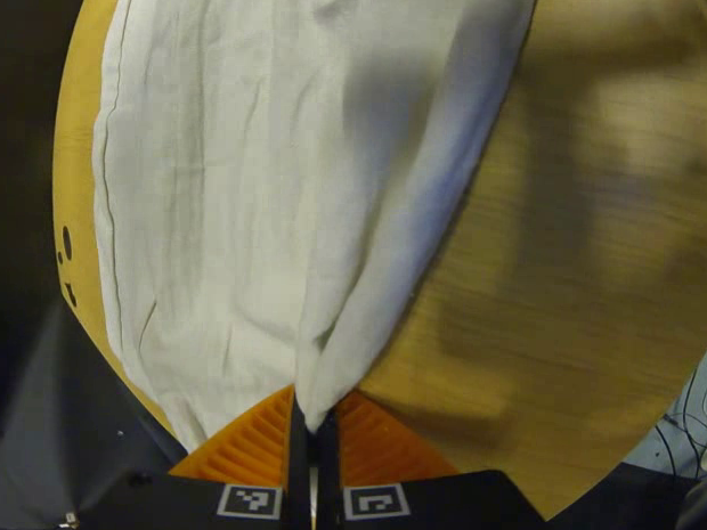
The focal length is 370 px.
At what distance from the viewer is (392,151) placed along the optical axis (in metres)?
0.10

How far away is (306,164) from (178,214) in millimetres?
100

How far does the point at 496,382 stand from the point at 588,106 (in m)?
0.09

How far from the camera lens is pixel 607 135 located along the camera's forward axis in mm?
69

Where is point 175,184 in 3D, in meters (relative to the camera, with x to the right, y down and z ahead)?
(-0.097, -0.049, 0.176)

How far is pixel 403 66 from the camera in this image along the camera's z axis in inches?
3.47

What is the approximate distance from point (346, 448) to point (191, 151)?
0.544ft

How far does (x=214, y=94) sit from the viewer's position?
14.5 centimetres

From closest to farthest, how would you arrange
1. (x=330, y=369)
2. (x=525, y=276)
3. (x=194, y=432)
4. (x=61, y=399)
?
(x=525, y=276), (x=330, y=369), (x=194, y=432), (x=61, y=399)

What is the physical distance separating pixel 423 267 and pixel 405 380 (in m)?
0.05

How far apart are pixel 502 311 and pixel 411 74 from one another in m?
0.08

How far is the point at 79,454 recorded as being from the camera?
1.430ft

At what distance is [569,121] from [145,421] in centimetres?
76.5

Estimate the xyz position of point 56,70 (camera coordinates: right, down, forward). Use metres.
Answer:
(-0.492, -0.359, 0.370)

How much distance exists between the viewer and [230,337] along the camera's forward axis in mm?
174

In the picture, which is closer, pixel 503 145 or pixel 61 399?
pixel 503 145

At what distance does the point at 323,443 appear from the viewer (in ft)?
0.33

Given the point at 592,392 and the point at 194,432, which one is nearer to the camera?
the point at 592,392

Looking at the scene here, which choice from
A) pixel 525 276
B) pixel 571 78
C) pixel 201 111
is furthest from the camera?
pixel 201 111

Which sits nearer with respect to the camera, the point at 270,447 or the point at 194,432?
the point at 270,447

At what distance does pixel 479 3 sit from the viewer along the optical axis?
6.8 cm

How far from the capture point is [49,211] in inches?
18.86

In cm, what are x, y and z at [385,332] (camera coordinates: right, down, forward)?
(1.1, 2.5, 11.9)
